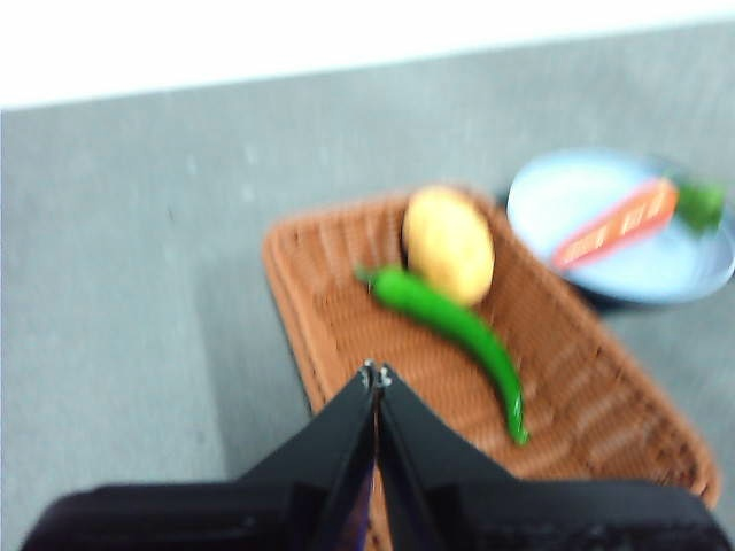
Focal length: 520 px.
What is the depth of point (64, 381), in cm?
37.1
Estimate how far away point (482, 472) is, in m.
0.08
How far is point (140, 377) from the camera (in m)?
0.38
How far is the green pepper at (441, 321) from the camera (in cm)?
37.7
